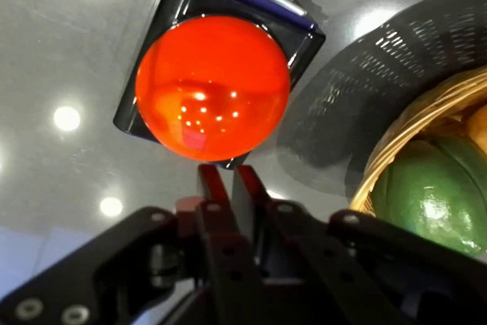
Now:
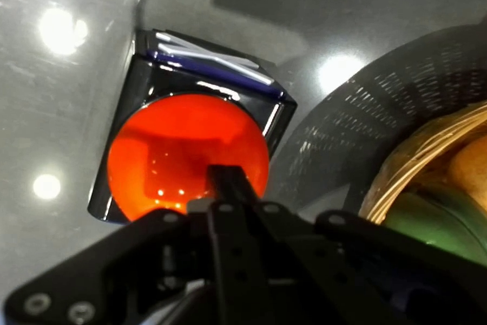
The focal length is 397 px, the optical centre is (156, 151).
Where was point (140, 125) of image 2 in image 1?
[170, 44]
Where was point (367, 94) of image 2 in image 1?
[399, 40]
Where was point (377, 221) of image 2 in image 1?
[385, 162]
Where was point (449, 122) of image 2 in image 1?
[476, 73]
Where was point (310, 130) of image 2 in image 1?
[335, 71]
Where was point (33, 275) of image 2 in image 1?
[56, 184]
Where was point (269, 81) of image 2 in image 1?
[302, 12]
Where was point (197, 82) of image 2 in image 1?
[231, 5]
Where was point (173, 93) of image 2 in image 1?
[206, 14]
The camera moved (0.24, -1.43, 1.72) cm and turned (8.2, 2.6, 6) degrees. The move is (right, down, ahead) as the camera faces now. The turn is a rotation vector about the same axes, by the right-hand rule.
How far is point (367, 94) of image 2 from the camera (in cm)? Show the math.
Same point in image 1: (399, 40)
Lens distortion: small
Corrected for the turn = (399, 40) rotated by (-8.2, -2.6, -6) degrees = (358, 79)
Disparity in y = 79 - 94 = -15 px
Pixels from centre = 79 - 151 = -72 px
Depth = (focal length * move down - pixels from centre * move ahead) / disparity = (397 * (-1.43) - (-72) * 1.72) / (-15) = (-567.71 - (-123.84)) / (-15) = -443.87 / (-15) = 29.6 cm
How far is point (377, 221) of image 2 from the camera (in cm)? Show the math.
Same point in image 1: (385, 162)
Lens distortion: small
Corrected for the turn = (385, 162) rotated by (-8.2, -2.6, -6) degrees = (367, 195)
Disparity in y = 195 - 221 = -26 px
Pixels from centre = 195 - 151 = 44 px
Depth = (focal length * move down - pixels from centre * move ahead) / disparity = (397 * (-1.43) - 44 * 1.72) / (-26) = (-567.71 - 75.68) / (-26) = -643.39 / (-26) = 24.7 cm
